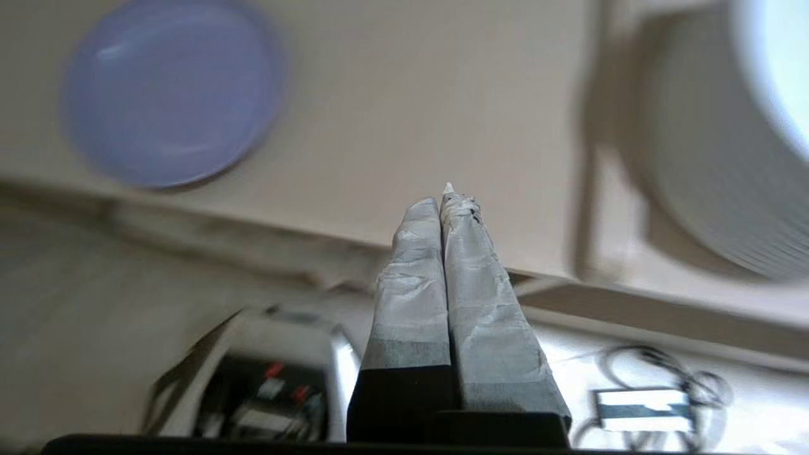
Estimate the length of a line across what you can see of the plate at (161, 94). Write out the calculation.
Actual span ≈ 19.1 cm
Edges: (61, 94), (284, 94)
Span in pixels = 284 - 61 = 223 px
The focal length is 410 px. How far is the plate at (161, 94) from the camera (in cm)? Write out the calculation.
Depth = focal length * actual span / span in pixels = 410 * 19.1 / 223 = 35.1 cm
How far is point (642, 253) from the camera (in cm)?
31.7
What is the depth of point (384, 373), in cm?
7.9
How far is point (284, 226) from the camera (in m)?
0.32
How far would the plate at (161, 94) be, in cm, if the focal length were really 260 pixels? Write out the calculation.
Depth = focal length * actual span / span in pixels = 260 * 19.1 / 223 = 22.3 cm
